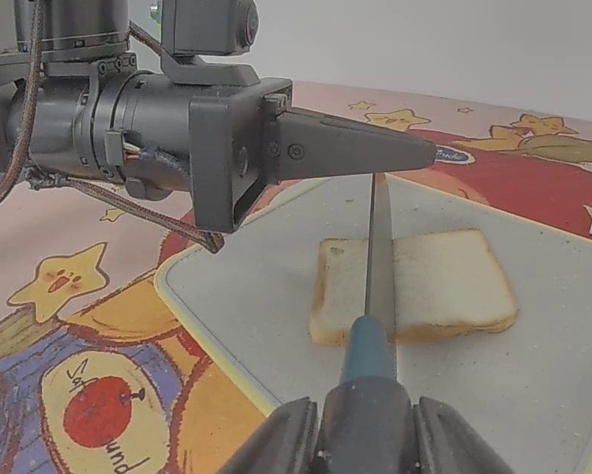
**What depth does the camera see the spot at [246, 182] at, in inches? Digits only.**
6.0

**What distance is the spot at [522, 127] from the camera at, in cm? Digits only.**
36.7

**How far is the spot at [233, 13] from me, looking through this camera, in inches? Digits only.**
5.7

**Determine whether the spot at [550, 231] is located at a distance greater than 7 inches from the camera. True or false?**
True.

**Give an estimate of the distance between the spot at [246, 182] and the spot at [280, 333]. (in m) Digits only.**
0.083

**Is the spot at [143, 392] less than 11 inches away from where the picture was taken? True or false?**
True.

